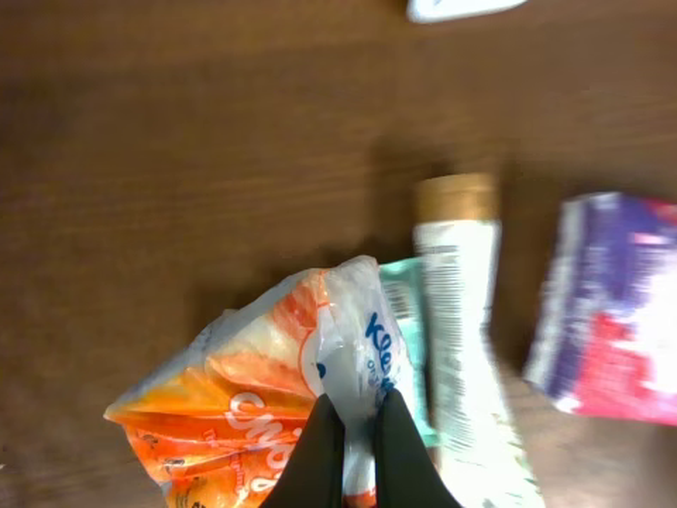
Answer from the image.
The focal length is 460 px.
The surface at column 136, row 287 appears at a camera distance of 0.303 metres.
The surface at column 617, row 35 appears at a camera distance of 0.315 metres.
The surface at column 192, row 119 appears at a camera distance of 0.305 metres.
The surface at column 234, row 124 appears at a camera distance of 0.306 metres.
The surface at column 351, row 131 appears at a camera distance of 0.308 metres.
The surface at column 672, row 92 appears at a camera distance of 0.316 metres.
